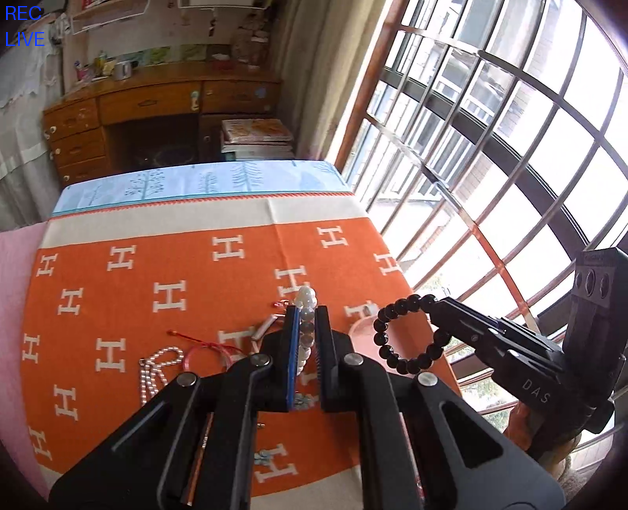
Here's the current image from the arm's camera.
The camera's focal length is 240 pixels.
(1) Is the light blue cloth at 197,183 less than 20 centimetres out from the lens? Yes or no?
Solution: No.
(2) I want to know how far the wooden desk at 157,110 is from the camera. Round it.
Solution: Around 76 centimetres.
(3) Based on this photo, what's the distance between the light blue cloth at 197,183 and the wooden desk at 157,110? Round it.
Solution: Around 71 centimetres.
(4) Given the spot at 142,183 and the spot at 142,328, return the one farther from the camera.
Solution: The spot at 142,183.
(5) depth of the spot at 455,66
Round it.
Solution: Around 43 centimetres.
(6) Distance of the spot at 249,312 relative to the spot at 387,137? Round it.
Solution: Around 72 centimetres.
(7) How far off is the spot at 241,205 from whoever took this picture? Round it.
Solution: Around 41 centimetres.
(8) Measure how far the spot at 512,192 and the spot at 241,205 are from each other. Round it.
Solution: Around 58 centimetres.
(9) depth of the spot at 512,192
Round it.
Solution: Around 39 centimetres.
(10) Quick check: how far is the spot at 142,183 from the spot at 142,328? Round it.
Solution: Around 30 centimetres.
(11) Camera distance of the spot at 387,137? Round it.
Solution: Around 73 centimetres.
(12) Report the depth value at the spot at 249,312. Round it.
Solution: Around 29 centimetres.
